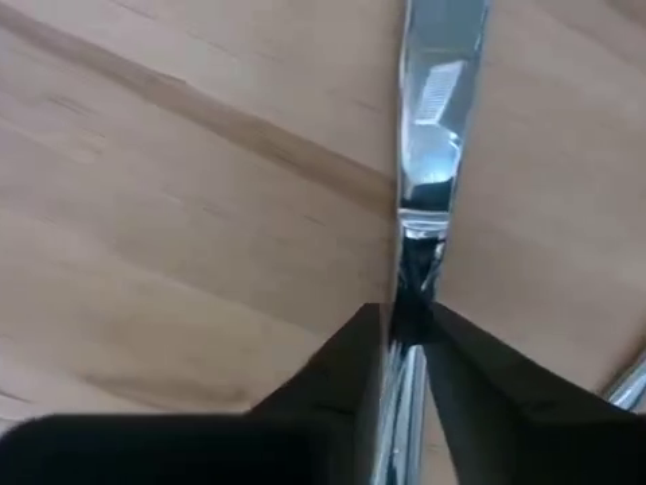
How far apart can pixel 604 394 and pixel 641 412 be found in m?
0.013

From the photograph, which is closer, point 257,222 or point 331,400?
point 331,400

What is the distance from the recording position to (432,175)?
88 millimetres

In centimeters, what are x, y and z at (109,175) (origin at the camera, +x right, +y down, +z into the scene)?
(-4.3, -1.4, 9.3)

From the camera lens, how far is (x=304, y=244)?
0.319ft

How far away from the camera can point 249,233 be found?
0.316 feet

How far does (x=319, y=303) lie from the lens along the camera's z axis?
101mm

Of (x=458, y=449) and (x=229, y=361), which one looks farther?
(x=229, y=361)

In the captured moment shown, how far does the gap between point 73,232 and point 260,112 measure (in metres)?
0.046

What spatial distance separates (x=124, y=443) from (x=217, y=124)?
0.068 metres

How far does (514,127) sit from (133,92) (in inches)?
3.05

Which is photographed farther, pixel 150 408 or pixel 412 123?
pixel 150 408

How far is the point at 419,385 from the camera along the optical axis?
99 millimetres

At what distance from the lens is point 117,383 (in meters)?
0.104

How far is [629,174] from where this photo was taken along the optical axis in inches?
3.74

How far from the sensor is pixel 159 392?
10.5 centimetres

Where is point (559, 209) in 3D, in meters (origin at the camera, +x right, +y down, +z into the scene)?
(0.055, -0.008, 0.097)
